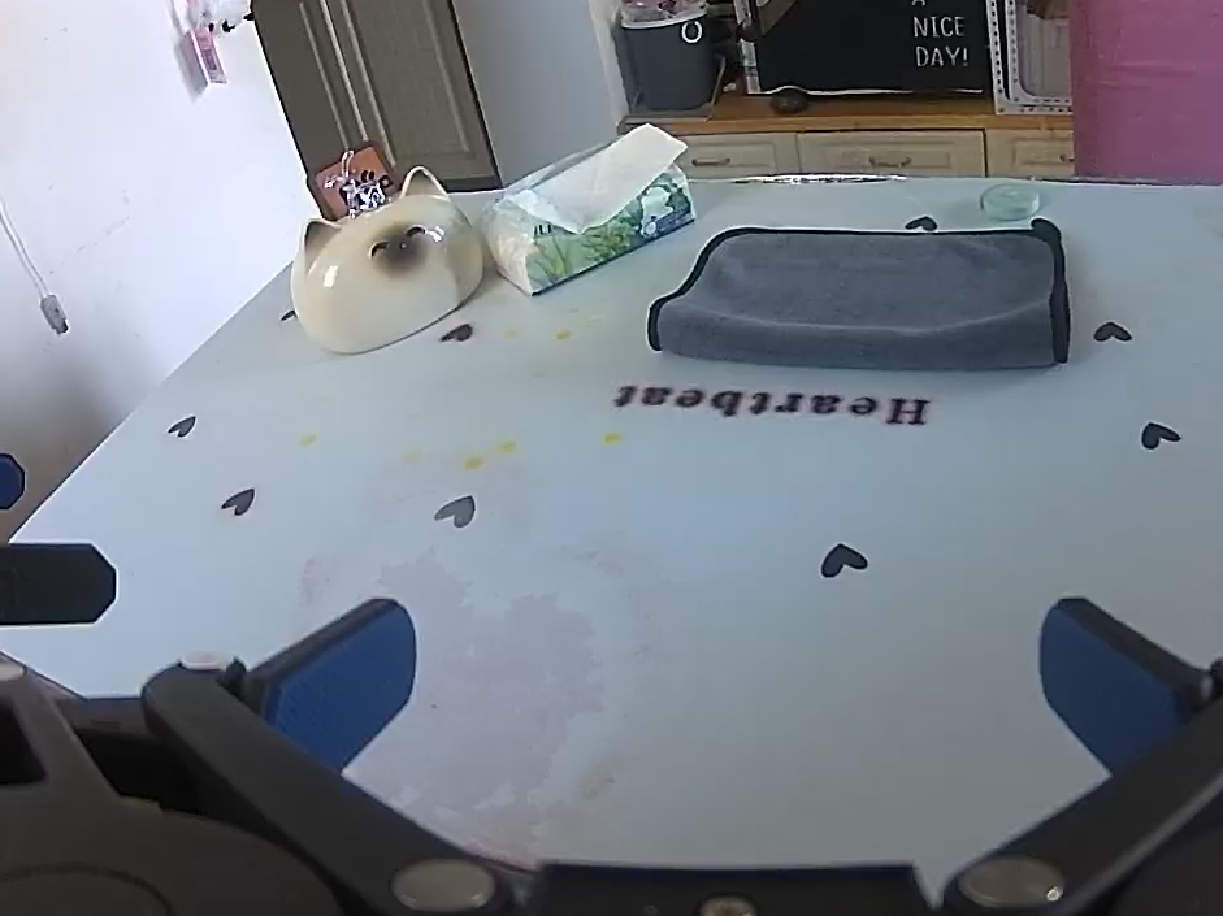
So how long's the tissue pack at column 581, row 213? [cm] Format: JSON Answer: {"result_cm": 18.1}
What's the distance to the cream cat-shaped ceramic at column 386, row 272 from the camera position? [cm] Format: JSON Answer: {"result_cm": 76.6}
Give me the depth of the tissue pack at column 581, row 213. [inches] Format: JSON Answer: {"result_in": 32.1}
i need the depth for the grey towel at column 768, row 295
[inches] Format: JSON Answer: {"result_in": 29.1}
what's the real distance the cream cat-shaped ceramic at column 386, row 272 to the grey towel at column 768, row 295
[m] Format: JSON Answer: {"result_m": 0.316}
